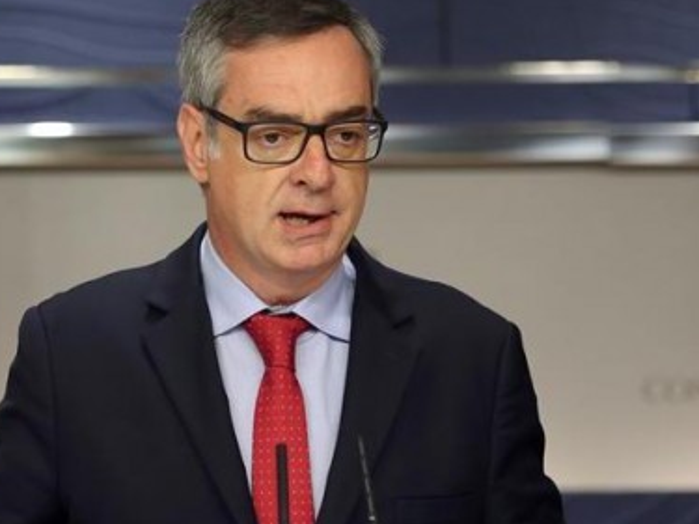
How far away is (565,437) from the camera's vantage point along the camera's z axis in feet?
29.1

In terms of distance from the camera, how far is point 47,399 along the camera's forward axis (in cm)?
437

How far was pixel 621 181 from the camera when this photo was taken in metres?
8.78

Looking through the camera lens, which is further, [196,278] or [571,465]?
[571,465]

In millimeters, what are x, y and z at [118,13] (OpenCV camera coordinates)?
(-527, -565, 8652)

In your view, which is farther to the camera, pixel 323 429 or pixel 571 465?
pixel 571 465

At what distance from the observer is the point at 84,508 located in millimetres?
4303

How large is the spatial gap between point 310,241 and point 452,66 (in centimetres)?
447

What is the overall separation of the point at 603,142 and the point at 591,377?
1.89 feet

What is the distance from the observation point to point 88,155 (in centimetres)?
864

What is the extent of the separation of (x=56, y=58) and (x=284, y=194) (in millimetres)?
4510

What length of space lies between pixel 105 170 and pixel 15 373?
14.0 ft

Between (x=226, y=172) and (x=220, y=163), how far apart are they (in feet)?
0.08

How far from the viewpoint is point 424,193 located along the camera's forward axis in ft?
28.6

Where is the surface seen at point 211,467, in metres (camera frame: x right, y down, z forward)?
(-0.15, 0.23, 4.21)

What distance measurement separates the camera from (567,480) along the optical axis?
8882 mm

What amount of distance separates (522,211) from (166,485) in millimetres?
4579

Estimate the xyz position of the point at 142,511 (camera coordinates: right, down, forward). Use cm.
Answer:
(-23, 28, 426)

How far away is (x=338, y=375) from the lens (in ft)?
14.7

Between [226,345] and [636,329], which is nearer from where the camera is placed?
[226,345]

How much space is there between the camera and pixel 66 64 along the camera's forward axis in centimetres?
864
